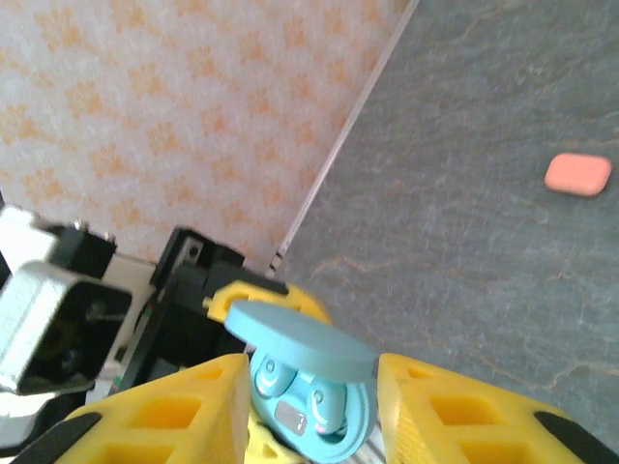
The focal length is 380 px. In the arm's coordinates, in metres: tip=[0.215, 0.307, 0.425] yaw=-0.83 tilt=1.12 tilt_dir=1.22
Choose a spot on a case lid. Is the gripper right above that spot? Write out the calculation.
Case lid: at (300, 338)
Where the gripper would land: (606, 406)
Error right in the image ≈ -0.021 m
Error up in the image ≈ 0.013 m
Image right, in the arm's axes = (cos(yaw), sin(yaw)) = (cos(-0.83), sin(-0.83)) = (0.675, -0.738)
Image up, in the arm's axes = (-sin(yaw), cos(yaw)) = (0.738, 0.675)
Move = error right × image right + error up × image up = -0.021 × (0.675, -0.738) + 0.013 × (0.738, 0.675) = (-0.005, 0.024) m
Goal = tip + move = (0.215, 0.307) + (-0.005, 0.024) = (0.210, 0.331) m
Length of the move = √((-0.005)² + 0.024²) = 0.025 m
Lined up (within 0.02 m)? 0.025 ≥ 0.02, so no
